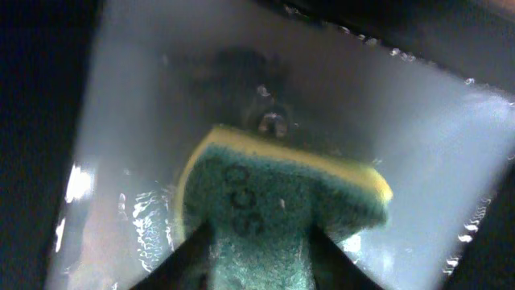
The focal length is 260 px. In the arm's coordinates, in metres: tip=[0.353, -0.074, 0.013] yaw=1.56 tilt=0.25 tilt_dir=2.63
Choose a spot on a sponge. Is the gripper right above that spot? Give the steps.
Sponge: at (273, 202)
Where the gripper would land: (258, 238)
Gap right in the image ≈ 0.004 m
Gap up in the image ≈ 0.019 m
Image right, in the arm's axes = (cos(yaw), sin(yaw)) = (cos(1.56), sin(1.56)) = (0.011, 1.000)
Image up, in the arm's axes = (-sin(yaw), cos(yaw)) = (-1.000, 0.011)
Move = gap right × image right + gap up × image up = 0.004 × (0.011, 1.000) + 0.019 × (-1.000, 0.011) = (-0.019, 0.004) m
Goal = tip + move = (0.353, -0.074) + (-0.019, 0.004) = (0.334, -0.070) m
Distance to move = √((-0.019)² + 0.004²) = 0.019 m
Lined up (within 0.02 m)? 0.019 < 0.02, so yes
